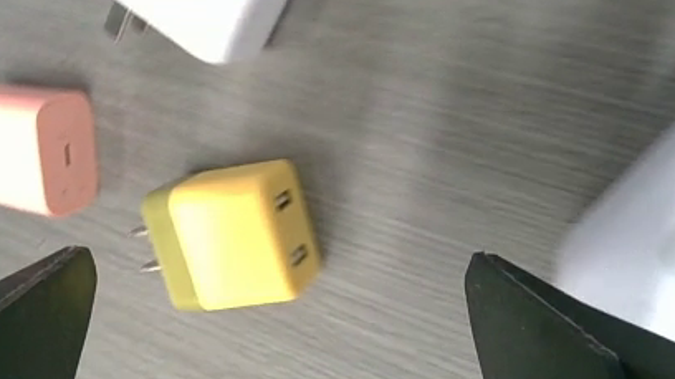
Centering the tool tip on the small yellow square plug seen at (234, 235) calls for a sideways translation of 1.3 cm to the left.
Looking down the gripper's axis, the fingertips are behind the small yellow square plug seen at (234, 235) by 2.9 cm.
